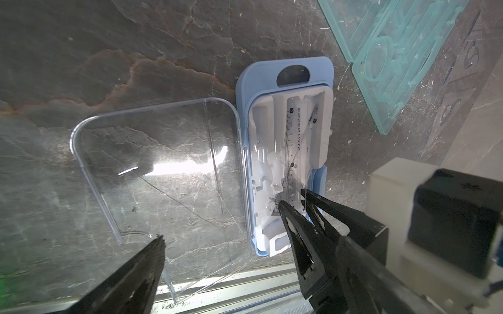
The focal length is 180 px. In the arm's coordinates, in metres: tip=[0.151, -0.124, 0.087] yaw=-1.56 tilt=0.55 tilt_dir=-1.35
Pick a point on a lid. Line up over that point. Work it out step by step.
Lid: pixel (158, 156)
Where the gripper would land: (206, 184)
Error right in the picture ~ -0.034 m
Error up in the picture ~ 0.031 m
Picture right, in the arm's axes = (cos(yaw), sin(yaw)) = (cos(-1.56), sin(-1.56)) = (0.011, -1.000)
Picture up, in the arm's axes = (-sin(yaw), cos(yaw)) = (1.000, 0.011)
Move = error right * picture right + error up * picture up = -0.034 * (0.011, -1.000) + 0.031 * (1.000, 0.011) = (0.031, 0.034) m
Goal = tip + move = (0.151, -0.124) + (0.031, 0.034) = (0.182, -0.090) m
Length of the move = sqrt(0.031**2 + 0.034**2) = 0.046 m
Already lined up (within 0.02 m)? 0.046 >= 0.02, so no
